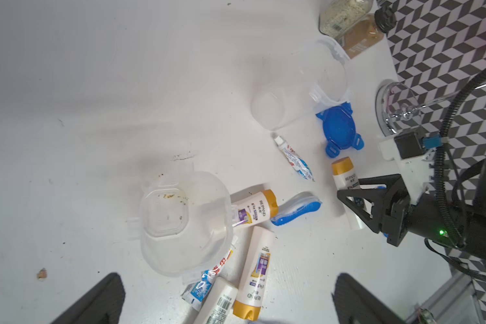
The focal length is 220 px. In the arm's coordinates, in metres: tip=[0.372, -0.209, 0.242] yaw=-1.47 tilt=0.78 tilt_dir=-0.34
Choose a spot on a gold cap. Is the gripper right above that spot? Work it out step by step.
Gold cap: at (341, 166)
Spot straight below the gripper: (156, 231)
Offset right in the image ≈ 0.308 m
Offset up in the image ≈ 0.095 m
Image right, in the arm's axes = (cos(yaw), sin(yaw)) = (cos(-1.47), sin(-1.47)) = (0.101, -0.995)
Image up, in the arm's axes = (-sin(yaw), cos(yaw)) = (0.995, 0.101)
Move = offset right × image right + offset up × image up = 0.308 × (0.101, -0.995) + 0.095 × (0.995, 0.101) = (0.126, -0.297) m
Target = tip + move = (0.372, -0.209) + (0.126, -0.297) = (0.498, -0.506) m
Distance to move = √(0.126² + (-0.297)²) = 0.323 m
Lined up (within 0.02 m)? 0.323 ≥ 0.02, so no
